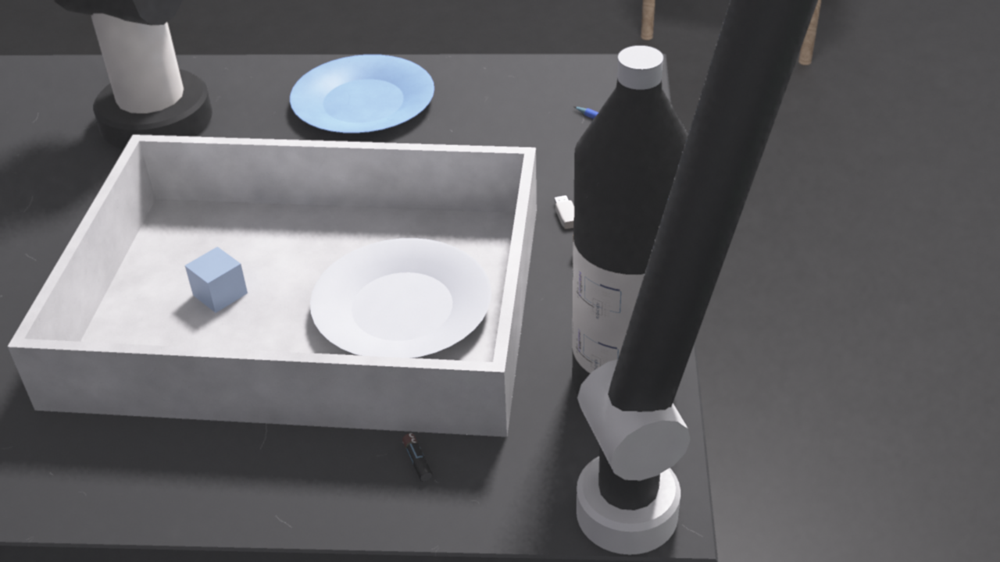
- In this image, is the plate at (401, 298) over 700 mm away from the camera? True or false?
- True
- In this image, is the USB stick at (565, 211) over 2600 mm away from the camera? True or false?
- False
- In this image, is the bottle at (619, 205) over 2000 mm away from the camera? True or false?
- False
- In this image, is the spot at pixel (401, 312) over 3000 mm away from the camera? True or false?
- False
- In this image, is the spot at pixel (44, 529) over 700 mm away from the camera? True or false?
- True
